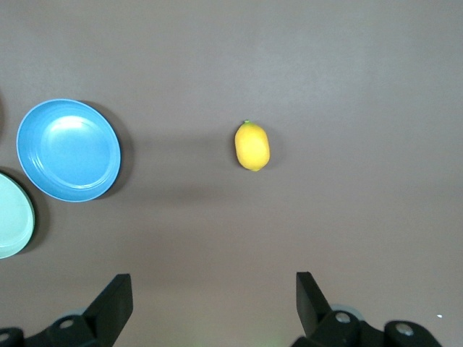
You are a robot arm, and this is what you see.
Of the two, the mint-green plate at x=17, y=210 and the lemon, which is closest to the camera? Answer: The lemon
